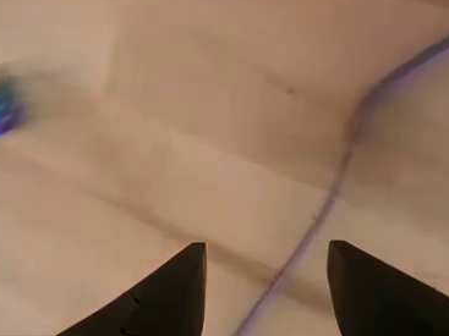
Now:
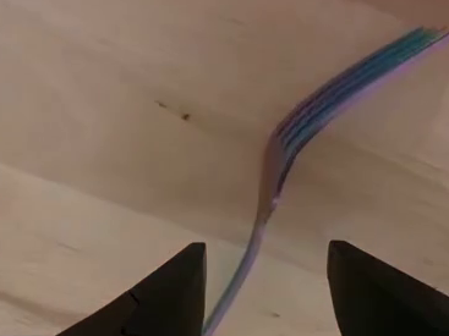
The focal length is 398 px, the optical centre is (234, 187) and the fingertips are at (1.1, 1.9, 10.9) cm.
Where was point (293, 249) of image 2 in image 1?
[366, 196]
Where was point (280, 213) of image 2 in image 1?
[357, 165]
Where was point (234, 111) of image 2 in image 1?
[326, 87]
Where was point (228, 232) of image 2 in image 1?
[314, 179]
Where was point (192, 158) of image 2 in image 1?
[293, 122]
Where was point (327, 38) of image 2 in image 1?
[400, 30]
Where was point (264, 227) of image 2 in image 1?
[344, 175]
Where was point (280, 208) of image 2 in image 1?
[355, 161]
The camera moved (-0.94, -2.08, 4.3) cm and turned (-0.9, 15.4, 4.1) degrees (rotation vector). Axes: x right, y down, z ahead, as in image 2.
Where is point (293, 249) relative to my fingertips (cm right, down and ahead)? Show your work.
Match in image 1: (366, 196)
Lens distortion: small
Without the rotation = (366, 196) rotated by (0.9, -15.4, -4.1) degrees = (255, 184)
Disparity in y = 184 - 249 = -65 px
Pixels from centre = 184 - 187 = -3 px
Depth = (focal length * move down - pixels from centre * move ahead) / disparity = (398 * (-2.08) - (-3) * 4.3) / (-65) = (-827.84 - (-12.9)) / (-65) = -814.94 / (-65) = 12.5 cm
Right of the camera = (x - centre x) * depth / focal length = (293 - 234) * 12.5 / 398 = 1.9 cm
Down from the camera = (y - centre y) * depth / focal length = (249 - 187) * 12.5 / 398 = 1.9 cm
From the fingertips = (right, down, depth) - fingertips = (1.9, 1.9, 12.5) - (1.1, 1.9, 10.9) = (0.8, 0.0, 1.6) cm
Would closing now pinch that exact spot? maybe
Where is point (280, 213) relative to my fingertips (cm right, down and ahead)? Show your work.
Match in image 1: (357, 165)
Lens distortion: small
Without the rotation = (357, 165) rotated by (0.9, -15.4, -4.1) degrees = (244, 155)
Disparity in y = 155 - 213 = -58 px
Pixels from centre = 155 - 187 = -32 px
Depth = (focal length * move down - pixels from centre * move ahead) / disparity = (398 * (-2.08) - (-32) * 4.3) / (-58) = (-827.84 - (-137.6)) / (-58) = -690.24 / (-58) = 11.9 cm
Right of the camera = (x - centre x) * depth / focal length = (280 - 234) * 11.9 / 398 = 1.4 cm
Down from the camera = (y - centre y) * depth / focal length = (213 - 187) * 11.9 / 398 = 0.8 cm
From the fingertips = (right, down, depth) - fingertips = (1.4, 0.8, 11.9) - (1.1, 1.9, 10.9) = (0.3, -1.1, 1.0) cm
Would closing now pinch that exact spot? maybe
